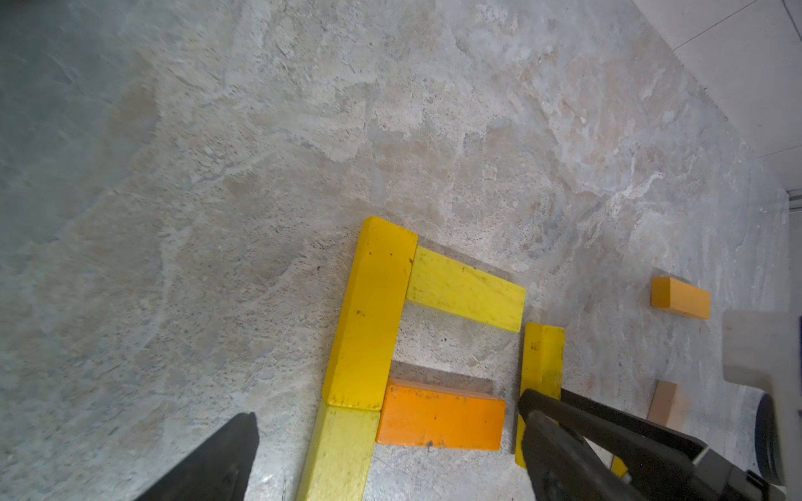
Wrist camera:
my fingertips and the orange bar located at (x=440, y=418): how far apart? A rough figure will do. Spell it out. Seventy-one millimetres
Is the gripper going to be short of the paler yellow bar located at (x=466, y=288) even after moving 40 millimetres in the direction it points? Yes
What lateral and vertical jog brings the TCP onto the line toward the paler yellow bar located at (x=466, y=288)? A rough figure will do. Spell it out. Right forty-five millimetres, up one millimetre
